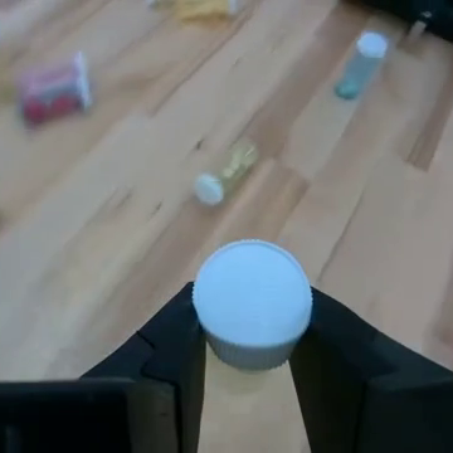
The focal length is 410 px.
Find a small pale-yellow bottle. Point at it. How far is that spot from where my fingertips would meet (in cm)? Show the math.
Where the fingertips would meet: at (242, 301), depth ≈ 11.0 cm
Small pale-yellow bottle: at (251, 308), depth ≈ 8.6 cm
Forward = object depth - fingertip depth = 8.6 - 11.0 = -2.4 cm
Right of the fingertips ≈ 0.0 cm
Down from the fingertips ≈ -0.2 cm
Distance = √(forward² + right² + down²) = √((-2.4)² + 0.0² + (-0.2)²) = 2.4 cm
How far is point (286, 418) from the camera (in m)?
0.27
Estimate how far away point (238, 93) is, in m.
0.41
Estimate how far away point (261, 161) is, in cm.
37.0
